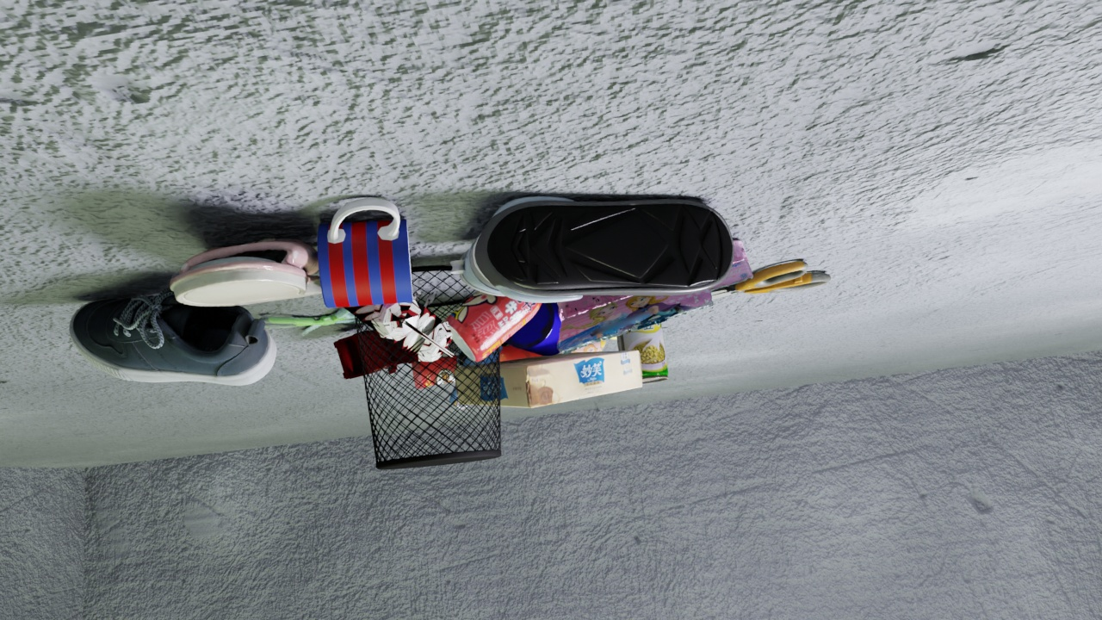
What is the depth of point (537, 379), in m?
1.040
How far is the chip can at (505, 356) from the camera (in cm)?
120.9
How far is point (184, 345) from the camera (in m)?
0.769
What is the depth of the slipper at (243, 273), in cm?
72.3
